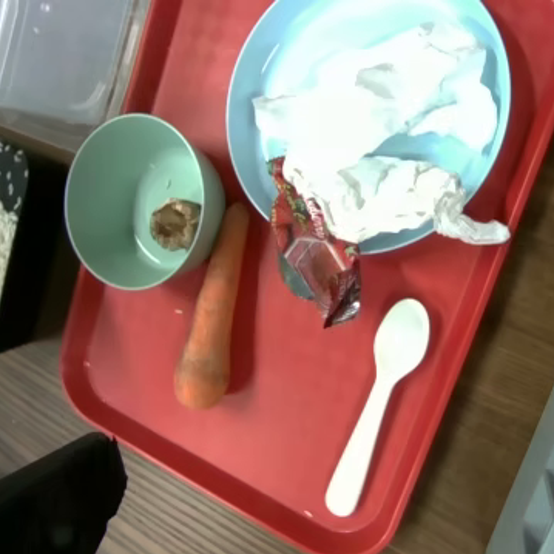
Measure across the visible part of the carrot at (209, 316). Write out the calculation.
True size ≈ 12.5 cm
Endpoints: (197, 408), (221, 228)
Size in the image = sqrt((221 - 197)^2 + (408 - 228)^2) = 182 px
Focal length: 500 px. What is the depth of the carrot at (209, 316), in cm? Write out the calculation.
Depth = focal length * true size / size in the image = 500 * 12.5 / 182 = 34.3 cm
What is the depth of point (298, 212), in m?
0.325
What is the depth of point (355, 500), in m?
0.335
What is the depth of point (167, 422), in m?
0.392
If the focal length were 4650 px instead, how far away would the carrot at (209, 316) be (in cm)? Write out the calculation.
Depth = focal length * true size / size in the image = 4650 * 12.5 / 182 = 319.4 cm
